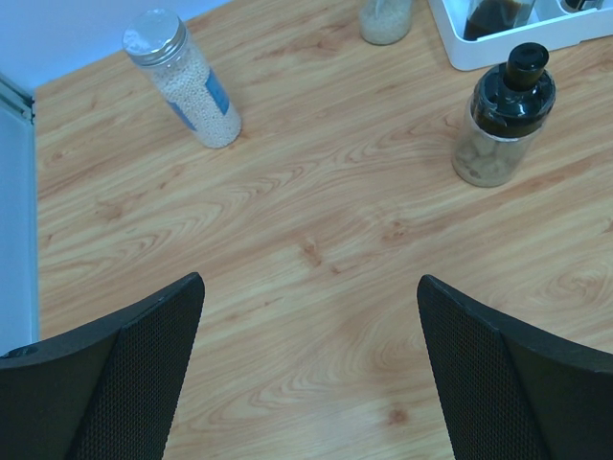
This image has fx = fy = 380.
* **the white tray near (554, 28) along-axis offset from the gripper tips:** 32.7 cm
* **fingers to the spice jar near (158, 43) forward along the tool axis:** 25.8 cm
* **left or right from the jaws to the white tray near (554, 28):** Right
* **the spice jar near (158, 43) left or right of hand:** Left
